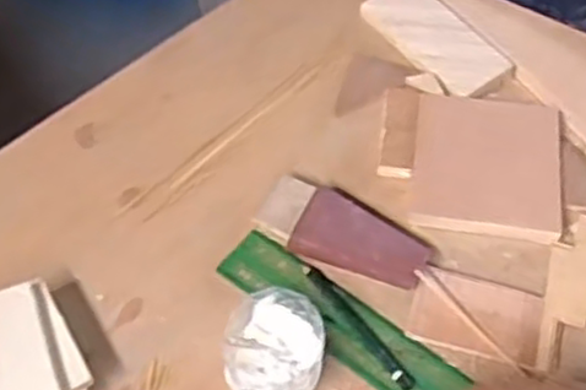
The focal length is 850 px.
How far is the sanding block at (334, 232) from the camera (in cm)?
65.0
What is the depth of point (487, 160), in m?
0.69
